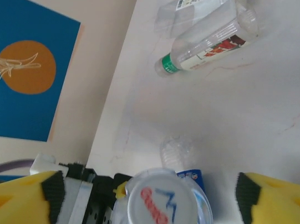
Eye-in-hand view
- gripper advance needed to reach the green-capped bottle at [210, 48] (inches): 10.4
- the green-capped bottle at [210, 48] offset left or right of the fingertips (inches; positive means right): 3.6
